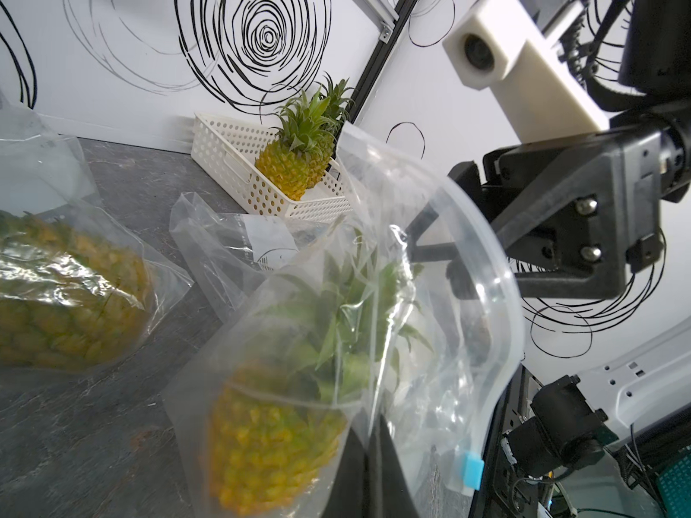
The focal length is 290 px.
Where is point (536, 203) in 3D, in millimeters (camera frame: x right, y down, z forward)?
(82, -22, 118)

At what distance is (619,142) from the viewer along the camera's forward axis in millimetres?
111

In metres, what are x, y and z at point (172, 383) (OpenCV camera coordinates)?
(-0.157, 0.107, 0.276)

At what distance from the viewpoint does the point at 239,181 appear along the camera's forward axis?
527mm

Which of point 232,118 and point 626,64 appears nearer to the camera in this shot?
point 626,64

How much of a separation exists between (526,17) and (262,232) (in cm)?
36.8

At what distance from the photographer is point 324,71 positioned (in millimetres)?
722

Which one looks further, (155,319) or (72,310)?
(155,319)

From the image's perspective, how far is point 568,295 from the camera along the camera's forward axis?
0.130 m

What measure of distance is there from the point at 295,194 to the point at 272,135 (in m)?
0.268

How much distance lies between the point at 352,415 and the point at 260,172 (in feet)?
1.534

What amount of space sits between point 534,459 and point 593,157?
449 millimetres

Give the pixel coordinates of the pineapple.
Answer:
(265, 440)

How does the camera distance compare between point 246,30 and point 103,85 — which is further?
point 246,30

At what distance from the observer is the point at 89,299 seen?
8.18 inches

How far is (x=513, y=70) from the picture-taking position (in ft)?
0.452

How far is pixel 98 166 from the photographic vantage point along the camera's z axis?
0.437 meters

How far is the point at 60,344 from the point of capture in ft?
0.677
